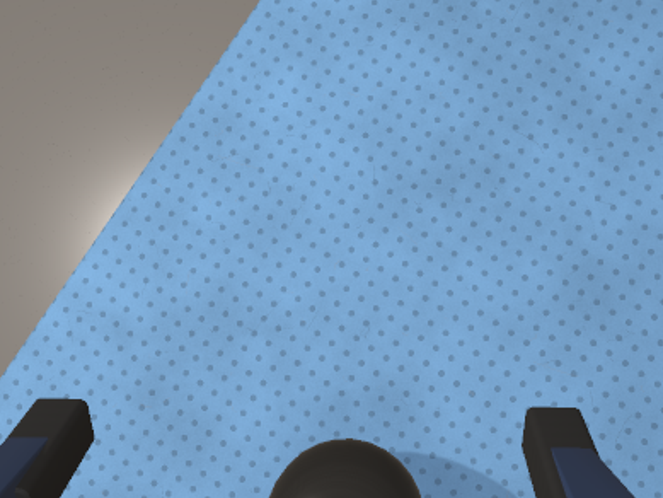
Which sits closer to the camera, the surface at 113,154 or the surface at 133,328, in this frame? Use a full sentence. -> Of the surface at 113,154 and the surface at 133,328, the lower depth value goes to the surface at 133,328.
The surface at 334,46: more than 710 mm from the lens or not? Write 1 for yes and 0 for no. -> 0
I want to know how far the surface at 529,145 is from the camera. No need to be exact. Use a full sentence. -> The camera is separated from the surface at 529,145 by 315 mm.
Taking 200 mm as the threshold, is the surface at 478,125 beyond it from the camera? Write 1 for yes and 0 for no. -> 1
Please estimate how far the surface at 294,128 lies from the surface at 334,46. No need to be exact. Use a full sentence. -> From the surface at 294,128 to the surface at 334,46 it is 46 mm.
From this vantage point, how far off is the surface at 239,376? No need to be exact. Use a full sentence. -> The image puts the surface at 239,376 at a depth of 318 mm.
